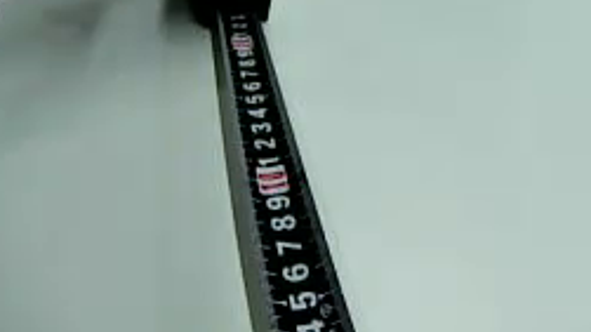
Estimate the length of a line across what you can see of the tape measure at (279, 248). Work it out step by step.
Actual span ~ 2.8 cm
Edges: (243, 260), (324, 234)
Span in pixels = sqrt((324 - 243)**2 + (260 - 234)**2) = 85 px
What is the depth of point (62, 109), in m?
0.22
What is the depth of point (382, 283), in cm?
16.4
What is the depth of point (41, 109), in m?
0.22
